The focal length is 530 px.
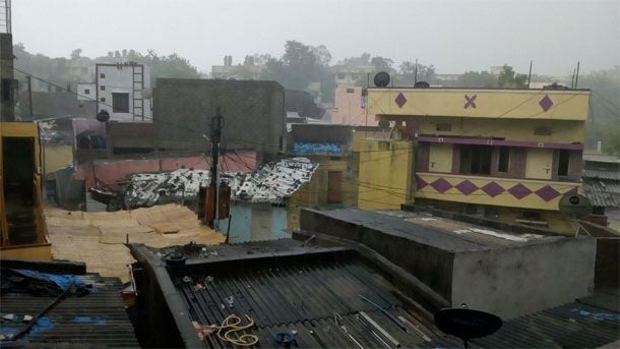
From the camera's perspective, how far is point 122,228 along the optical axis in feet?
49.4

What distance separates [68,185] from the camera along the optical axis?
25.4 m

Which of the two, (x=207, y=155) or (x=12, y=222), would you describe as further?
(x=207, y=155)

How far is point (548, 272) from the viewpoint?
330 inches

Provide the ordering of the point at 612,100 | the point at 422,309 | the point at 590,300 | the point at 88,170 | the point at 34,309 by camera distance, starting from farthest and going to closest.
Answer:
1. the point at 612,100
2. the point at 88,170
3. the point at 590,300
4. the point at 422,309
5. the point at 34,309

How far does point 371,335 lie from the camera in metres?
6.70

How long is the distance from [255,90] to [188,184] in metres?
9.60

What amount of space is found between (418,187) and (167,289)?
727 inches

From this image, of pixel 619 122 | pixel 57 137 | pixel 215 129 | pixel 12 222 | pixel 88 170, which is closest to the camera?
pixel 12 222

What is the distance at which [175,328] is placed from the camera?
19.6 ft

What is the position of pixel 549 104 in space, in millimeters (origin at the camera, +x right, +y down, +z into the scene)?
(9615, -2817, 21391)

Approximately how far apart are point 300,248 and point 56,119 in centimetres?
2946

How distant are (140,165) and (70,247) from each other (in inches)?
463

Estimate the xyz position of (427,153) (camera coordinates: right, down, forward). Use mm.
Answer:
(5191, -944, 23547)

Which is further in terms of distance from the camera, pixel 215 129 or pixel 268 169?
pixel 268 169

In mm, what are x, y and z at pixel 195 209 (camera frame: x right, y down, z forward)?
(-4503, 1361, 20969)

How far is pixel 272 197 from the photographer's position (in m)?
20.6

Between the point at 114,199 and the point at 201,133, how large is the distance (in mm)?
8722

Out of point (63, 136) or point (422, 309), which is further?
point (63, 136)

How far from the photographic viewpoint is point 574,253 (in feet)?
28.6

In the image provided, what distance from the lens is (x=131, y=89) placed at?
40562 millimetres

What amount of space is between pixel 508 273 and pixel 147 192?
1593 centimetres

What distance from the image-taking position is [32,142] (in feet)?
43.8
